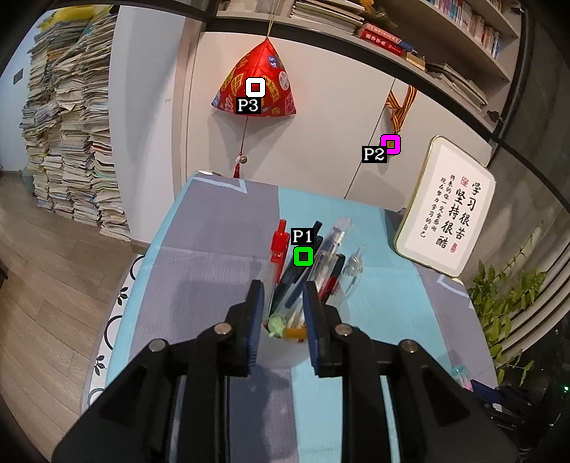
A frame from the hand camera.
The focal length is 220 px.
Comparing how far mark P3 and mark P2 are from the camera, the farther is mark P2.
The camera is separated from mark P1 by 16.2 centimeters.
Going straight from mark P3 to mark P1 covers 34.3 centimeters.
